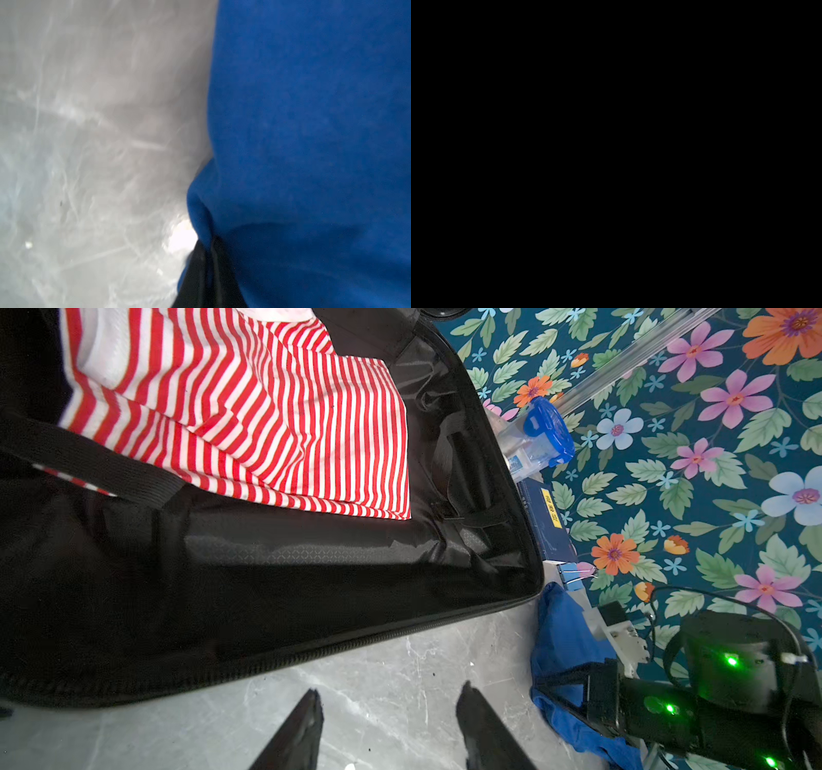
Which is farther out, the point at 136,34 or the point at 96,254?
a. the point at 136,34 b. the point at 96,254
b. the point at 96,254
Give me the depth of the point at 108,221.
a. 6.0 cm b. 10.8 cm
b. 10.8 cm
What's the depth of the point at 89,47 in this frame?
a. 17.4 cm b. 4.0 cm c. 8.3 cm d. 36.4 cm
c. 8.3 cm
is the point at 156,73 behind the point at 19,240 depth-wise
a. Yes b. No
b. No
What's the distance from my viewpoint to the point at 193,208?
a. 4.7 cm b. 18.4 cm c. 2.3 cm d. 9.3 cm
d. 9.3 cm
